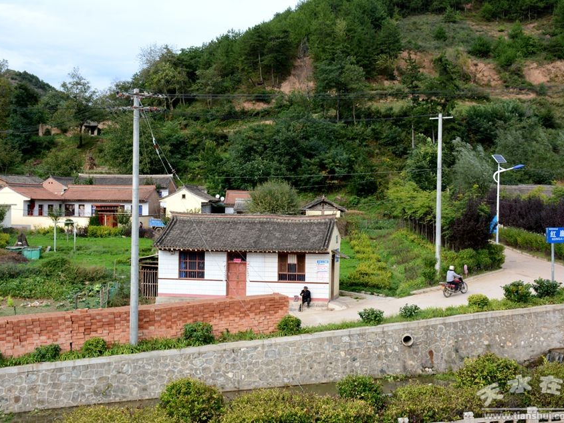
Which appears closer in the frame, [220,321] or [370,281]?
[220,321]

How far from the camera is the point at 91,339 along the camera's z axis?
47.7 ft

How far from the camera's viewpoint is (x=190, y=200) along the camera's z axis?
4214 cm

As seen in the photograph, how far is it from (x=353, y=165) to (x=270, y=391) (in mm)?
39004

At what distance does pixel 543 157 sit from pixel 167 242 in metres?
44.0

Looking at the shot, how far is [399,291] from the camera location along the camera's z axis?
21544mm

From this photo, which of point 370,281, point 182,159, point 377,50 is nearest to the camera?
point 370,281

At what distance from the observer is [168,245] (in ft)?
67.0

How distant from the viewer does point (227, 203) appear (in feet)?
145

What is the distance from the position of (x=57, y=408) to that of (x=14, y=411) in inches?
38.0

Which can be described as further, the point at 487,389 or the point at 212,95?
the point at 212,95

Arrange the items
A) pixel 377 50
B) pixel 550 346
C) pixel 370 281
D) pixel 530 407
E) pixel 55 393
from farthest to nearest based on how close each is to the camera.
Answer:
pixel 377 50 > pixel 370 281 > pixel 550 346 > pixel 55 393 > pixel 530 407

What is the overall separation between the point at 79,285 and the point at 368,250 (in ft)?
50.5

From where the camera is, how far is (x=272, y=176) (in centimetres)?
4856

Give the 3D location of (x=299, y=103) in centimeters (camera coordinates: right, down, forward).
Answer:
(195, -1228, 6236)

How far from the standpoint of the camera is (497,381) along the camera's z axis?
1252 cm

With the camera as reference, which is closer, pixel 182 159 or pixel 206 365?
pixel 206 365

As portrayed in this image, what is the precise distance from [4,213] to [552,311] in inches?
1269

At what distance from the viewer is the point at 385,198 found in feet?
150

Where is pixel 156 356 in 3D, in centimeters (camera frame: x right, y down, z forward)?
(-332, 382, 1438)

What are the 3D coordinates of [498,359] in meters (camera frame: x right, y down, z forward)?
(5.19, 3.56, 13.13)

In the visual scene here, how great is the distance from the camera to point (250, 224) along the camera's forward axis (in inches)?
849

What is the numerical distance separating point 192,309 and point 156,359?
183cm
